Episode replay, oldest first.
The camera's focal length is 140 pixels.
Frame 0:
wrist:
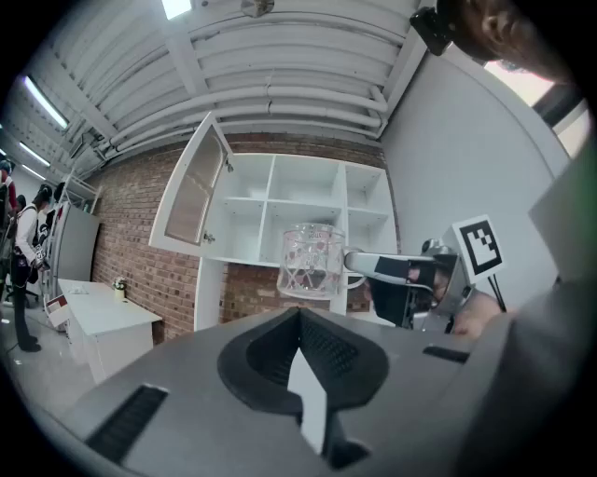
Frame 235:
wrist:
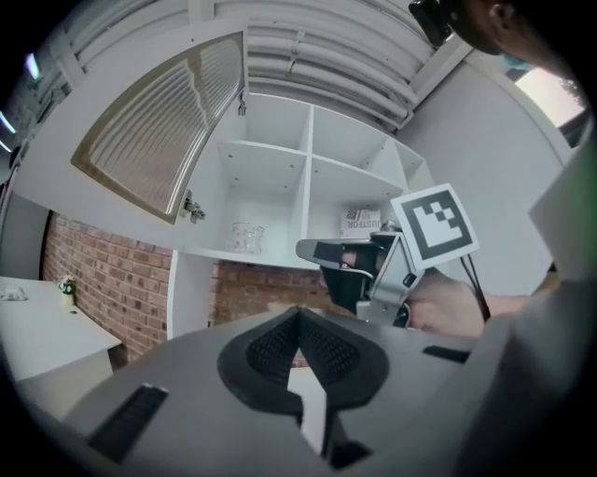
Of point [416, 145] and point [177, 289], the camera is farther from point [416, 145].
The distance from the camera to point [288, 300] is 587 millimetres.
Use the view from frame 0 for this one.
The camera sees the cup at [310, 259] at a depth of 159 millimetres.
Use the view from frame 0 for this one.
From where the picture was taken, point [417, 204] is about 840 millimetres away.
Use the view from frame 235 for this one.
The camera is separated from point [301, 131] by 586 millimetres.
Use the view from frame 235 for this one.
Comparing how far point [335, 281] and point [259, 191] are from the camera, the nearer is point [335, 281].
